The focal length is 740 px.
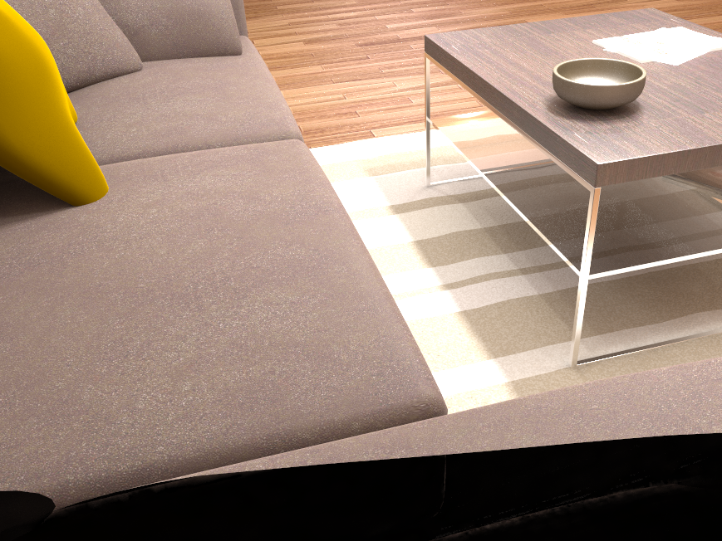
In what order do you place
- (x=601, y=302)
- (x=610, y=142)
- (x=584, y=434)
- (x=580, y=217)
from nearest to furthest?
1. (x=584, y=434)
2. (x=610, y=142)
3. (x=580, y=217)
4. (x=601, y=302)

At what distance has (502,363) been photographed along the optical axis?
6.06 ft

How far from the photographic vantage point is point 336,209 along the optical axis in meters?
1.42

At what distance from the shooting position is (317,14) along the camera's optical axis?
510cm

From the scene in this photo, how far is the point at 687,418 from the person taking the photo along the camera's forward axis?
886mm

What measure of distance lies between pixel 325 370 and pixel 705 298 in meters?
1.44

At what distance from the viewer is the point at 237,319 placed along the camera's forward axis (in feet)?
3.62

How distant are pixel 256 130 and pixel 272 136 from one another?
48 millimetres

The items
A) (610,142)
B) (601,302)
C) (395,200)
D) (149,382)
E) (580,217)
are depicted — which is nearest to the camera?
(149,382)

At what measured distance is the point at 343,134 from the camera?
10.6ft

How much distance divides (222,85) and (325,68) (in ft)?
6.82

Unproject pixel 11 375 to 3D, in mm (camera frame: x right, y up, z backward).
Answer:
(-484, -145, -1029)

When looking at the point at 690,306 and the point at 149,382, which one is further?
the point at 690,306

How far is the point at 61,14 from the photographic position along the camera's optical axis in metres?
1.93

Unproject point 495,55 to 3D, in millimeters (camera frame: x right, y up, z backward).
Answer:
(404, 647, -2206)

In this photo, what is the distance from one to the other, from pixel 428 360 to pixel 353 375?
0.90m

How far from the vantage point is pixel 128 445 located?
916 mm

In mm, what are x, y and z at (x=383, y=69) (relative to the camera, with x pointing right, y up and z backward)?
(122, 1088, -3981)

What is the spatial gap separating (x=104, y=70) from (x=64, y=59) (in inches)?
5.0

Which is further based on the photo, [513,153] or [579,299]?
[513,153]

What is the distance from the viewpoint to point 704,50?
2.13 meters

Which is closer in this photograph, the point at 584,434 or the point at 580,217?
the point at 584,434

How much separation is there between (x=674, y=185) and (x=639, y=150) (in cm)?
57
